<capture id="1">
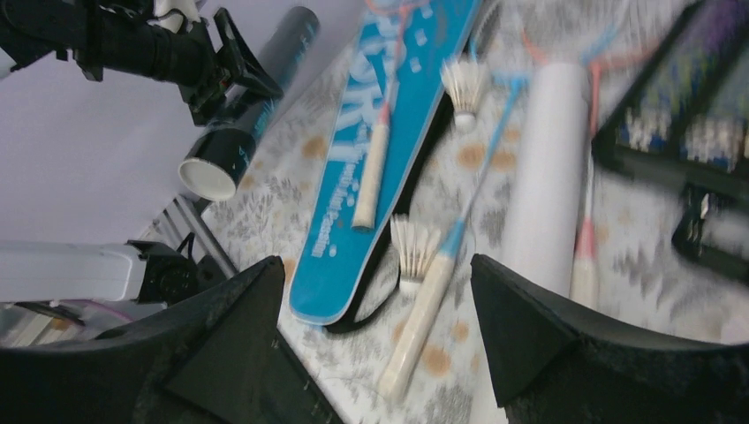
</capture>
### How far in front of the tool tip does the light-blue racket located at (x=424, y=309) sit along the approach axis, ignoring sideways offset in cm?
Looks like 10.3 centimetres.

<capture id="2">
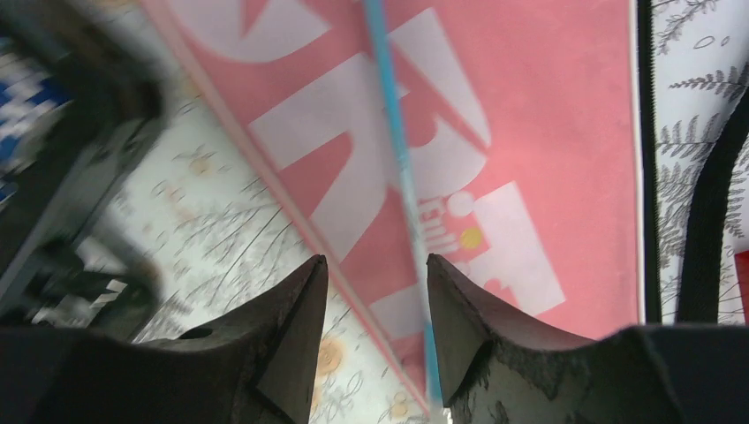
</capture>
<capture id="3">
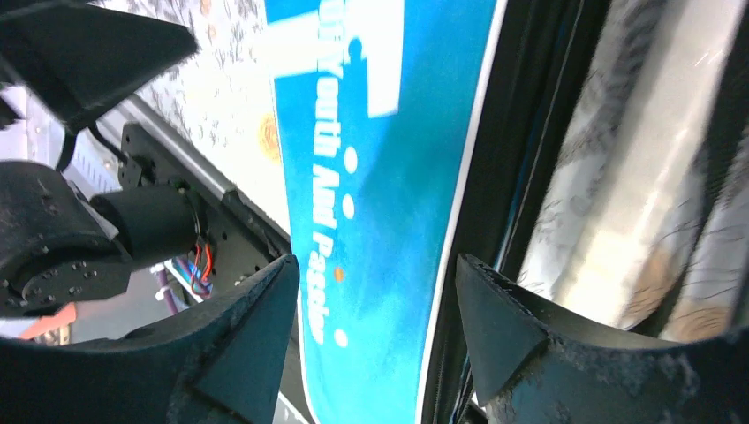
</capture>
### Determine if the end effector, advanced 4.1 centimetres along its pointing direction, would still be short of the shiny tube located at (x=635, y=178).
No

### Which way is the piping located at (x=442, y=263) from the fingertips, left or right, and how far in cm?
Estimate: 2.8 centimetres to the right.

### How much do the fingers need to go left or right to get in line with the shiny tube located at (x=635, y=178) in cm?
Close to 10.7 centimetres to the right.

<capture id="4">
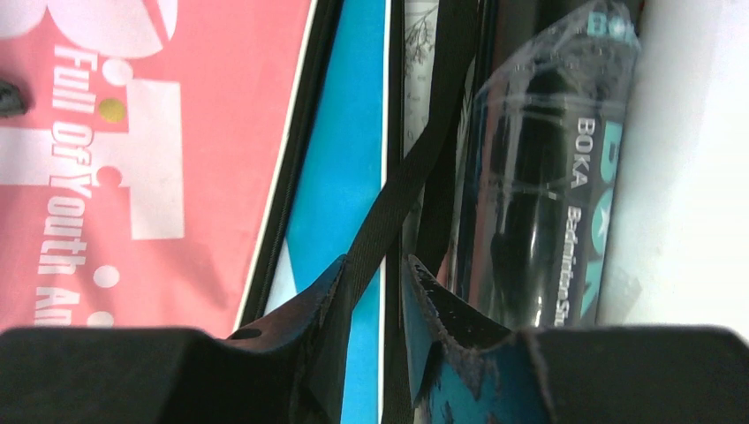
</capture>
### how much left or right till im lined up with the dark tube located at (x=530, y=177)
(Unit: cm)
For the dark tube located at (x=530, y=177): 6.4 centimetres to the right.

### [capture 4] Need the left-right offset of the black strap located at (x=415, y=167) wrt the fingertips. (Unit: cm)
Maybe 2.0 centimetres to the right.

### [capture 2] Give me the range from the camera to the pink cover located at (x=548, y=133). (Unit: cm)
Looks like 17.9 centimetres.

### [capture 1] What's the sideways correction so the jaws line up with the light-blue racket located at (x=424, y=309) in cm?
5.0 centimetres to the right.

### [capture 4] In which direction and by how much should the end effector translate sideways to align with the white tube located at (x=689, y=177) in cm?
Should be 11.9 centimetres to the right.

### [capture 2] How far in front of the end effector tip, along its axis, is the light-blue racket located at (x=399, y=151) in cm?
6.2 centimetres along the approach axis.

